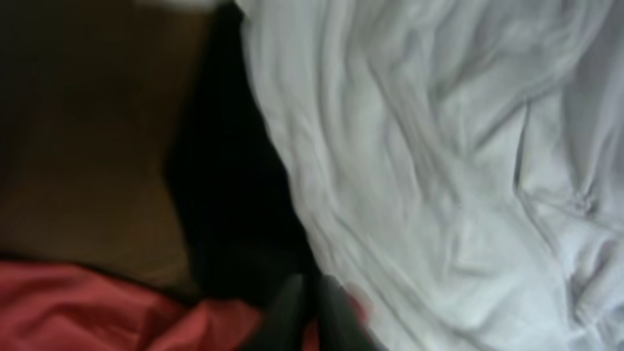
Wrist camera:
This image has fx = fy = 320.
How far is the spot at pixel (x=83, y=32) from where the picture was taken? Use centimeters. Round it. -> It's roughly 21 centimeters from the lens.
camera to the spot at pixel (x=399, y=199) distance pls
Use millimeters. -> Approximately 159 millimeters.
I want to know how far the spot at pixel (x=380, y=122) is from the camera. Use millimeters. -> Somewhere near 158 millimeters.
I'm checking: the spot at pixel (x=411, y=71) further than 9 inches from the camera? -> no
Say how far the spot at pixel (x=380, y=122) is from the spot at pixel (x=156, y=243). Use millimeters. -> 163 millimeters or so.
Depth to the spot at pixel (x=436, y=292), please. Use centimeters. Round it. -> The depth is 16 centimeters.
